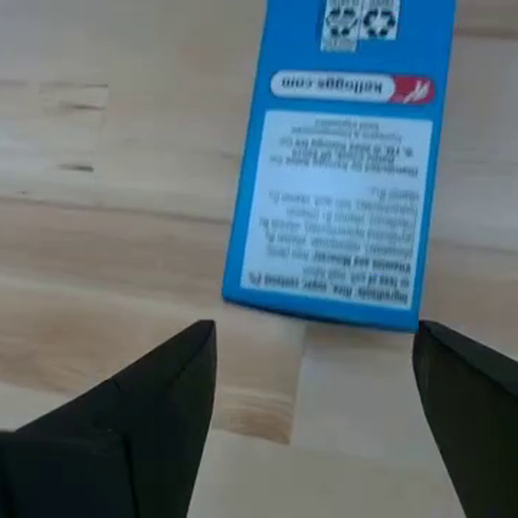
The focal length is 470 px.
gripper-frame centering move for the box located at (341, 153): 0.5 centimetres right / 4.2 centimetres up
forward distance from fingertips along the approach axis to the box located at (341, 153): 1.1 centimetres
